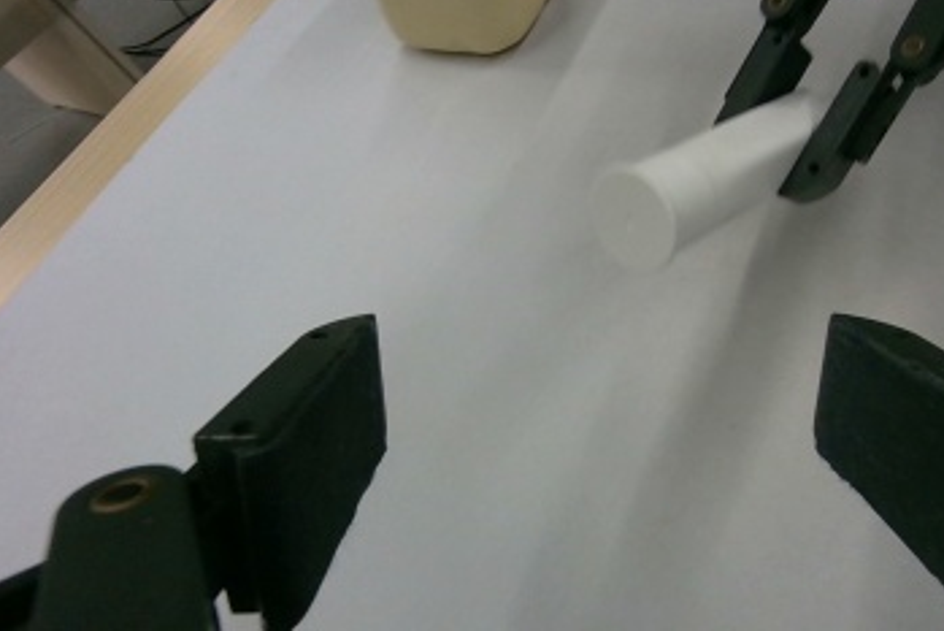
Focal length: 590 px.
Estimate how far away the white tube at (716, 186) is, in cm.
16.5
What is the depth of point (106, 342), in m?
0.277
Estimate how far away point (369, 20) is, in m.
0.367
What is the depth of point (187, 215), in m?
0.311
